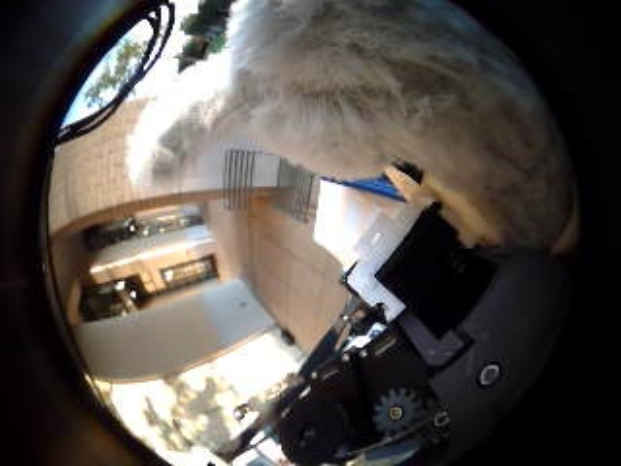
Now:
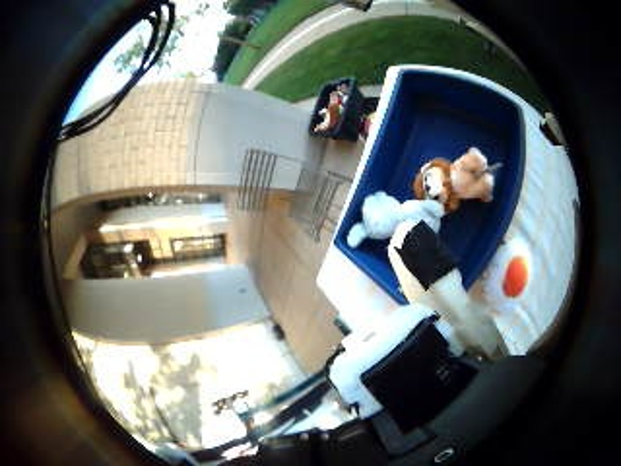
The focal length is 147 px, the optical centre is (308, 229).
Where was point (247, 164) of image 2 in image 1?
[228, 164]
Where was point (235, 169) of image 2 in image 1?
[218, 172]
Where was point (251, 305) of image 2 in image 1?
[255, 317]
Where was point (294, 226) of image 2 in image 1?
[281, 224]
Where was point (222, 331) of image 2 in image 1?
[230, 348]
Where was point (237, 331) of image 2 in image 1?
[246, 345]
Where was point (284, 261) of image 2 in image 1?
[278, 262]
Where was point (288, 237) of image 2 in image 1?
[277, 237]
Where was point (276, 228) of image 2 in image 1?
[264, 231]
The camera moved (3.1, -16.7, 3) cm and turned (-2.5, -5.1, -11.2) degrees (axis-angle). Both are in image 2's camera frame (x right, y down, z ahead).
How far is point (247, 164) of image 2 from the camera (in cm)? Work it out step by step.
Same point in image 1: (228, 164)
Lens distortion: too large to triangulate
Depth by eye ≈ 104.5 cm
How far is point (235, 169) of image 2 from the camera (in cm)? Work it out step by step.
Same point in image 1: (218, 172)
Lens distortion: too large to triangulate
Depth by eye ≈ 104.7 cm
